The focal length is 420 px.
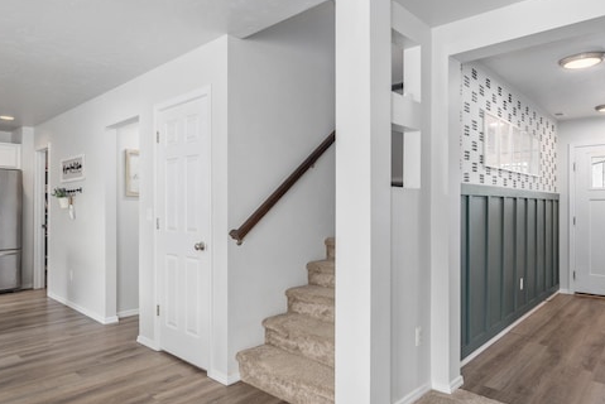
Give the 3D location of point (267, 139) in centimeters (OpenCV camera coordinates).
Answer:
(-26, -46, 313)

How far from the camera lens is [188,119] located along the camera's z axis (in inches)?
128

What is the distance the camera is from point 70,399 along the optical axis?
2.60m

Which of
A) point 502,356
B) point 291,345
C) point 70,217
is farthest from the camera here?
point 70,217

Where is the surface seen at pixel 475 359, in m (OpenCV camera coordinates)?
(1.35, 1.24, 3.35)

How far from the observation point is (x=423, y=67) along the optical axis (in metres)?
2.71

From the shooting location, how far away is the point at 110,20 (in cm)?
269

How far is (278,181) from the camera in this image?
321 centimetres

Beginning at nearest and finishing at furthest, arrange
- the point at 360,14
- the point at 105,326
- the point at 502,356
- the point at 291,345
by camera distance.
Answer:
the point at 360,14
the point at 291,345
the point at 502,356
the point at 105,326

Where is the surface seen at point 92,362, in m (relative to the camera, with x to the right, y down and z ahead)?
(-1.63, 1.25, 3.22)

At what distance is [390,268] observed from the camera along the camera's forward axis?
92.1 inches

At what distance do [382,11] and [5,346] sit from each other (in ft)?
13.0

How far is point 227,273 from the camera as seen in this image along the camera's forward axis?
284cm

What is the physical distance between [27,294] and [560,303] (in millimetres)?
6921

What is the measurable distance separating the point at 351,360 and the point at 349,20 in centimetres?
173

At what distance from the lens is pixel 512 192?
13.7 feet

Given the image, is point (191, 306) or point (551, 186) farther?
point (551, 186)

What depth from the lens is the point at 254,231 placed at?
3021 mm

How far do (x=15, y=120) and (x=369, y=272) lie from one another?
222 inches

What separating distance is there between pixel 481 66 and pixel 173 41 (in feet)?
8.28

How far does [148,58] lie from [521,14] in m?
2.63

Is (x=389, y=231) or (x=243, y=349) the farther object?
(x=243, y=349)

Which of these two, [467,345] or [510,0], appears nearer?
[510,0]
